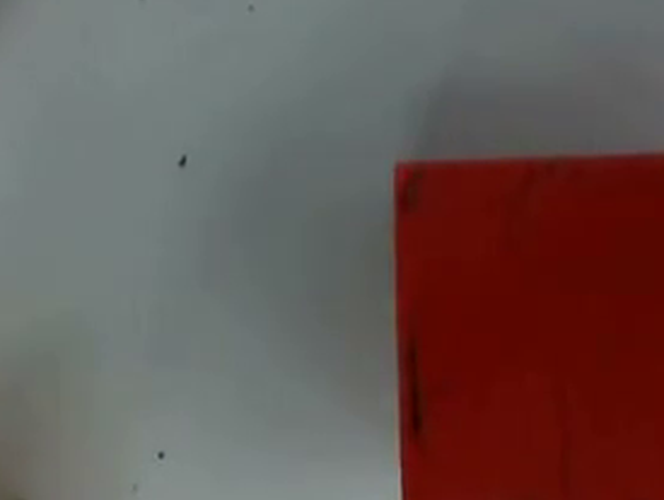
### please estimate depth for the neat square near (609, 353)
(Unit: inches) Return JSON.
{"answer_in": 7.0}

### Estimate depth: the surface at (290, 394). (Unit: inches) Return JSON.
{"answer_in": 9.1}

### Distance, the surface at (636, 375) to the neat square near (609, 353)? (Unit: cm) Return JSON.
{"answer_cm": 0.4}

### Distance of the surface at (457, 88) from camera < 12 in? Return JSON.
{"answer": true}

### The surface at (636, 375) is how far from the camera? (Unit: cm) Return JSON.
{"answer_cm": 17.7}

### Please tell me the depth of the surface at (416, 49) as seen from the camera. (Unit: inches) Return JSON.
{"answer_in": 9.0}

